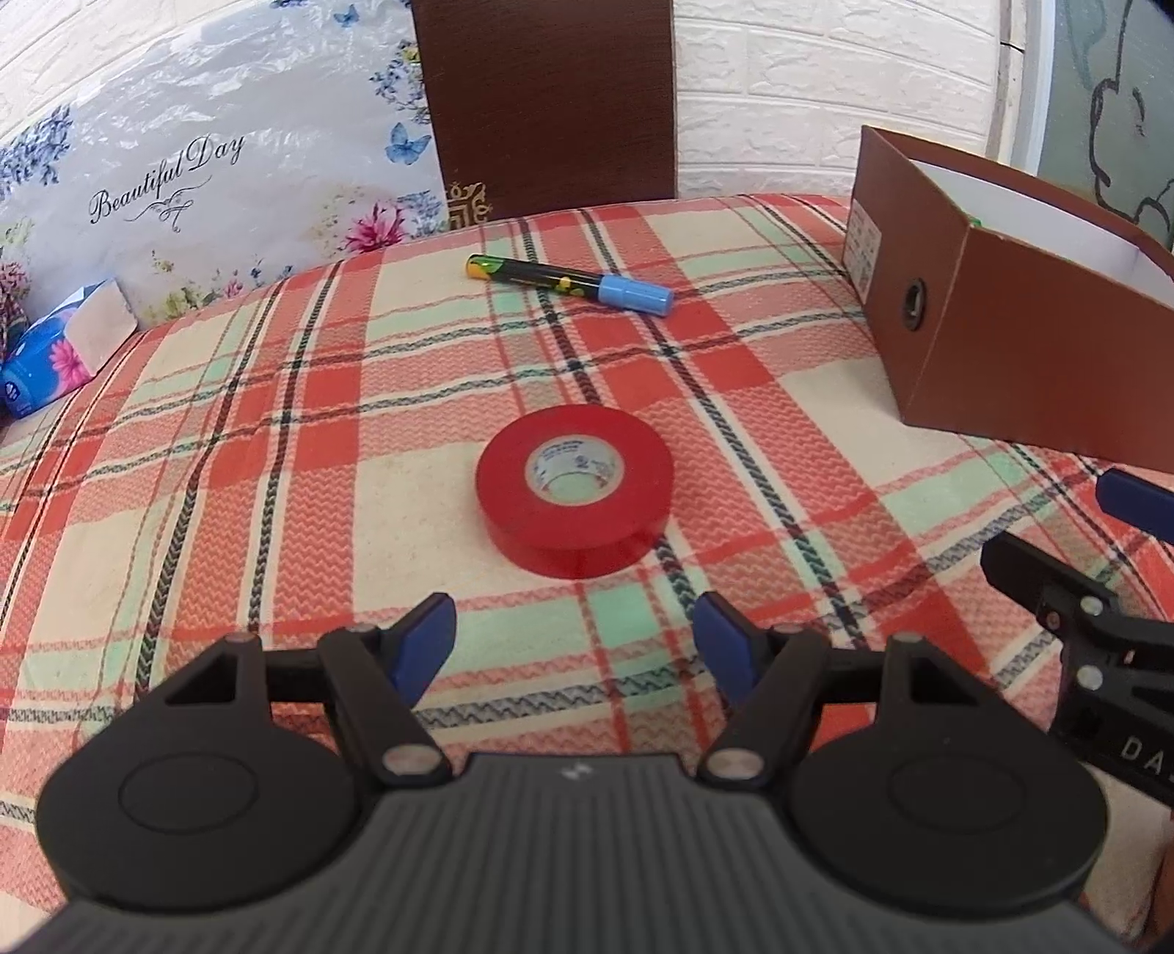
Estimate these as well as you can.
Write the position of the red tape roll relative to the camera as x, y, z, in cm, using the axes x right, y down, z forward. (0.2, 0.3, 19.8)
